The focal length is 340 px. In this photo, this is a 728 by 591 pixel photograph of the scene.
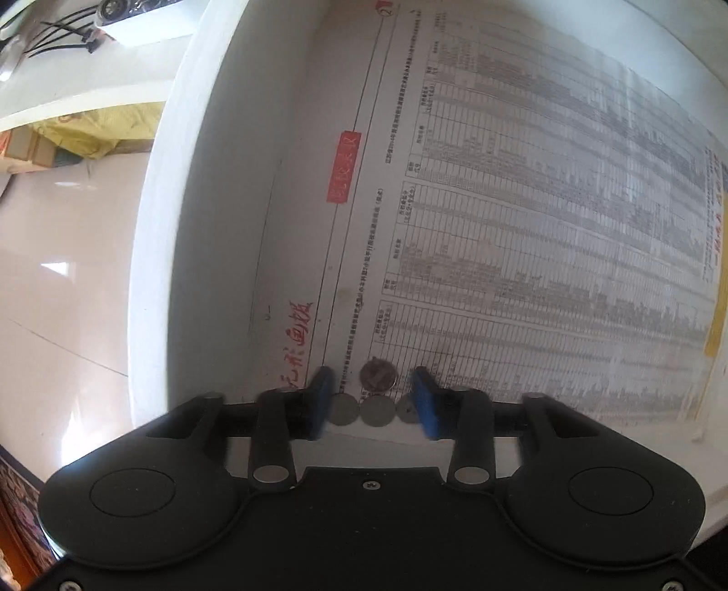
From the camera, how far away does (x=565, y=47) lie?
14.7 cm

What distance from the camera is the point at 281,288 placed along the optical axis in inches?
6.39

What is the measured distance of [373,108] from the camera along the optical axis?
15.3cm

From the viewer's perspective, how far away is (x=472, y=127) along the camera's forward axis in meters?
0.155

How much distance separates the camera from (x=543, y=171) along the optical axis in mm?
158

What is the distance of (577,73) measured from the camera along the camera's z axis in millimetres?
150

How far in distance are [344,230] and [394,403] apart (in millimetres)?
91

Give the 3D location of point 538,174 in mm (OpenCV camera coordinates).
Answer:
(88, -63, 158)

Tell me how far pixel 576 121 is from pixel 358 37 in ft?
0.436

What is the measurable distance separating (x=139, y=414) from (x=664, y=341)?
29.2cm

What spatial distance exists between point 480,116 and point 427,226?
2.63 inches

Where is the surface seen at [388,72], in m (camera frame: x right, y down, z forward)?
(0.008, -0.114, 0.150)

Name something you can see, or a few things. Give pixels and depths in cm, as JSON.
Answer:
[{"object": "printed newspaper sheet", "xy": [523, 218], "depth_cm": 16.1}]

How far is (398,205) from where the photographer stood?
15.9cm

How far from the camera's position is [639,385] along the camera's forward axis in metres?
0.174
